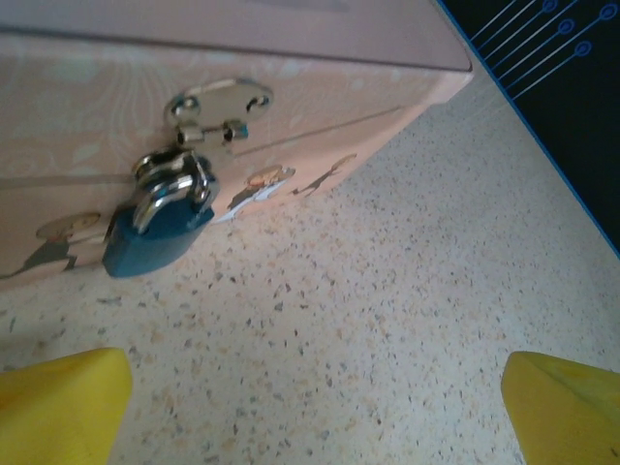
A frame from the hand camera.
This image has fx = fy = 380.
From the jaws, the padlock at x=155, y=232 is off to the left as seen in the photo.
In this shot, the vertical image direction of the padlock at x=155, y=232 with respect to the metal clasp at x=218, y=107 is down.
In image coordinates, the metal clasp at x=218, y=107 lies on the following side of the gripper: left.
